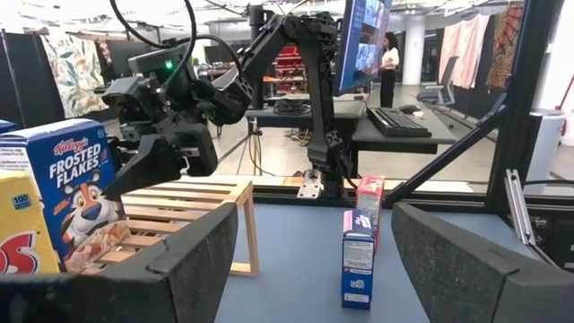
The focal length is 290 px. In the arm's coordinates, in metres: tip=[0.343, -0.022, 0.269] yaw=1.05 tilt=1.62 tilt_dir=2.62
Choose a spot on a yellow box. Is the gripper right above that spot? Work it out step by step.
Yellow box: pixel (27, 251)
Going straight down, the gripper lands: below the picture
Gap right in the picture ≈ -0.147 m
Gap up in the picture ≈ 0.030 m
Picture right, in the arm's axes = (cos(yaw), sin(yaw)) = (cos(1.05), sin(1.05)) = (0.498, 0.867)
Picture up, in the arm's axes = (-sin(yaw), cos(yaw)) = (-0.867, 0.498)
Move = gap right * picture right + gap up * picture up = -0.147 * (0.498, 0.867) + 0.030 * (-0.867, 0.498) = (-0.099, -0.113) m
New position = tip + move = (0.343, -0.022) + (-0.099, -0.113) = (0.244, -0.135) m
Distance to move = sqrt((-0.099)^2 + (-0.113)^2) = 0.150 m
Lined up (within 0.02 m)? 0.150 >= 0.02, so no
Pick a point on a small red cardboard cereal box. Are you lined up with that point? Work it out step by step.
Small red cardboard cereal box: pixel (371, 185)
Going straight down, the gripper lands: below the picture
Gap right in the picture ≈ 0.128 m
Gap up in the picture ≈ 0.376 m
Picture right, in the arm's axes = (cos(yaw), sin(yaw)) = (cos(1.05), sin(1.05)) = (0.498, 0.867)
Picture up, in the arm's axes = (-sin(yaw), cos(yaw)) = (-0.867, 0.498)
Move = gap right * picture right + gap up * picture up = 0.128 * (0.498, 0.867) + 0.376 * (-0.867, 0.498) = (-0.262, 0.298) m
New position = tip + move = (0.343, -0.022) + (-0.262, 0.298) = (0.081, 0.276) m
Distance to move = sqrt((-0.262)^2 + 0.298^2) = 0.397 m
Lined up (within 0.02 m)? 0.397 >= 0.02, so no
